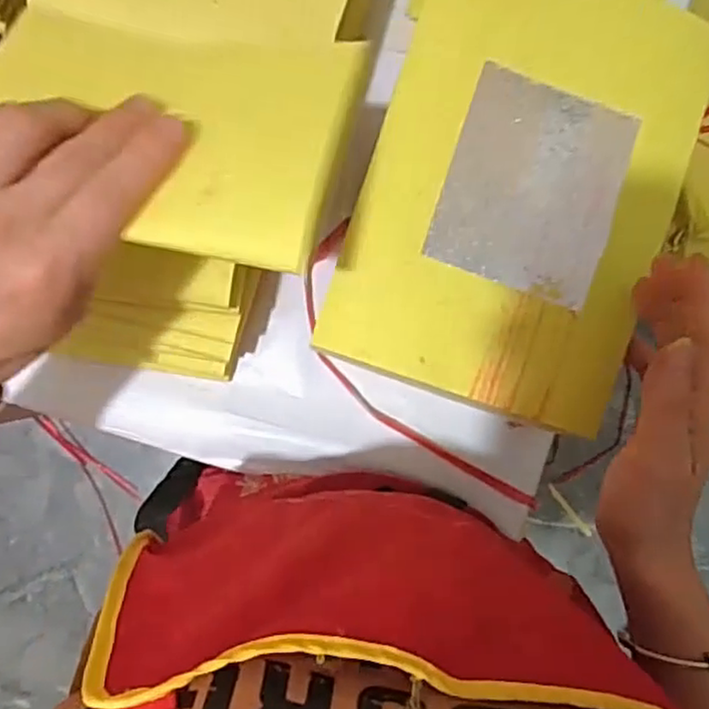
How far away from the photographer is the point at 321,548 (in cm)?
27.2

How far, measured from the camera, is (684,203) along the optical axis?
949 mm

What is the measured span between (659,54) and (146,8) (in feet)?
0.884

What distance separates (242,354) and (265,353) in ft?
0.053

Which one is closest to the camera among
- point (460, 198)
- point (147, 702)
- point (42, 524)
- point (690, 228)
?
point (147, 702)

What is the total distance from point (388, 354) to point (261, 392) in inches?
5.54

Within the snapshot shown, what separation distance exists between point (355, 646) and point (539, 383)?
19.6cm

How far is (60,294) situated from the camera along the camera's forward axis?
251 millimetres

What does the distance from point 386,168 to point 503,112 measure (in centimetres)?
6.8

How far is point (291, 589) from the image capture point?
237mm

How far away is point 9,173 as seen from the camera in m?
0.251

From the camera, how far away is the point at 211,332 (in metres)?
0.392

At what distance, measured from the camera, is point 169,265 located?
359mm

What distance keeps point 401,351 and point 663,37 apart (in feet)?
0.718

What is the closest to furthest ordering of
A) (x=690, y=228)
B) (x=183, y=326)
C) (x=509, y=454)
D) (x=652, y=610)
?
(x=652, y=610)
(x=183, y=326)
(x=509, y=454)
(x=690, y=228)

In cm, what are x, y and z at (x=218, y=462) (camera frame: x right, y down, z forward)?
(-8.8, 7.1, 44.1)

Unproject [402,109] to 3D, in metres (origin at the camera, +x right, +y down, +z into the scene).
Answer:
(0.024, -0.125, 0.351)

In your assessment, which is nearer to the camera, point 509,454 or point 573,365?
point 573,365

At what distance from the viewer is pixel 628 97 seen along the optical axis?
0.364 meters

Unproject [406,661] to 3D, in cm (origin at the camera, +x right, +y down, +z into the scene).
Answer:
(1.5, 9.1, 19.5)

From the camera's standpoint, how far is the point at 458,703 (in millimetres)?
191

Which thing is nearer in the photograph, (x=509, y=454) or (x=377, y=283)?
(x=377, y=283)

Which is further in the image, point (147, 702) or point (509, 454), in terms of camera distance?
point (509, 454)
